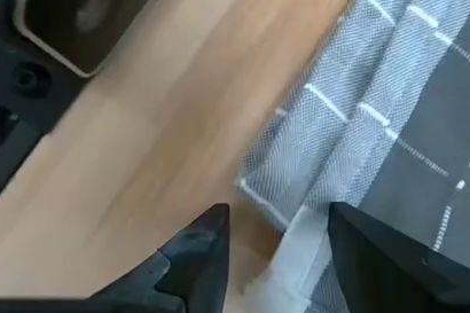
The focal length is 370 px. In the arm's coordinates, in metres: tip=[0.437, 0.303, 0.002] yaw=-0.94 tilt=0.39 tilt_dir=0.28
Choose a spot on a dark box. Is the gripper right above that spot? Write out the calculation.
Dark box: at (68, 6)
Spot straight below the gripper: (280, 224)
Error right in the image ~ -0.049 m
Error up in the image ~ 0.045 m
Image right, in the arm's axes = (cos(yaw), sin(yaw)) = (cos(-0.94), sin(-0.94)) = (0.590, -0.808)
Image up, in the arm's axes = (-sin(yaw), cos(yaw)) = (0.808, 0.590)
Move = error right * image right + error up * image up = -0.049 * (0.590, -0.808) + 0.045 * (0.808, 0.590) = (0.007, 0.066) m
Target = tip + move = (0.437, 0.303) + (0.007, 0.066) = (0.444, 0.369) m
Distance to move = sqrt(0.007**2 + 0.066**2) = 0.066 m
Lined up (within 0.02 m)? 0.066 >= 0.02, so no
